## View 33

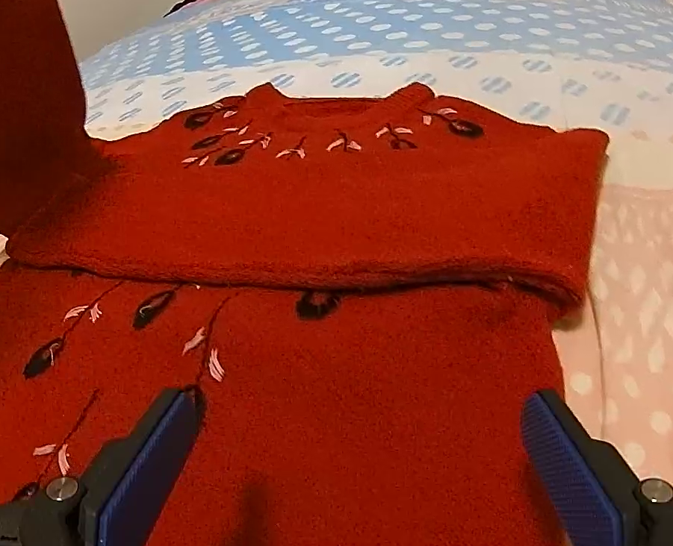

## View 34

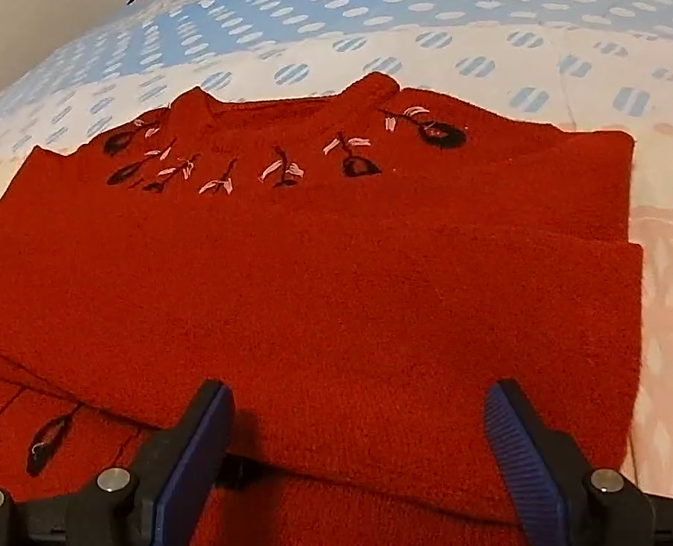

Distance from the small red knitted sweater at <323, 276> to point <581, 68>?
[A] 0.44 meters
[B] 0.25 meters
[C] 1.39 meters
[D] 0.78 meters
B
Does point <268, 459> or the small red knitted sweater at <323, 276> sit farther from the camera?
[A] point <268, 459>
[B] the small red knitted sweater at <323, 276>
B
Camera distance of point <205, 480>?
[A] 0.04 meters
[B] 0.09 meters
B
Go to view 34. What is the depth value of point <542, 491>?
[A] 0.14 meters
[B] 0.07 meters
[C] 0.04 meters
B
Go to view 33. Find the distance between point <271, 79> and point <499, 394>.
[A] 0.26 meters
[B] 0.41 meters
B
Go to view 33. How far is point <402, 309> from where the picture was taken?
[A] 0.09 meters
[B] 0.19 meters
B
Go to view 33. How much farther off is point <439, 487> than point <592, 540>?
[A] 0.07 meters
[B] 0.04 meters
A
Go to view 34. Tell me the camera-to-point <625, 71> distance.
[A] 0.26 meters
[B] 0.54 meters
A
